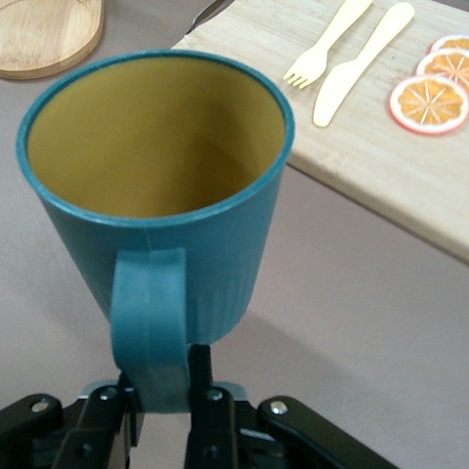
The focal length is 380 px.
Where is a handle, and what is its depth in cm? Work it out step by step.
Position in the image: (149, 323)
Endpoints: (111, 332), (186, 330)
Size in the image = √((186 - 111)² + (332 - 330)²) = 75 px
True size ≈ 1.8 cm
Depth = focal length · true size / size in the image = 380 · 1.8 / 75 = 9.1 cm
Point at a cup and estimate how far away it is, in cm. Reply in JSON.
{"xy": [156, 187], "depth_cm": 17.7}
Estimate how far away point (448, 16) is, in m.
0.352
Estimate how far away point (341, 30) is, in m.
0.342
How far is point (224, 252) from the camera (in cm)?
10.6
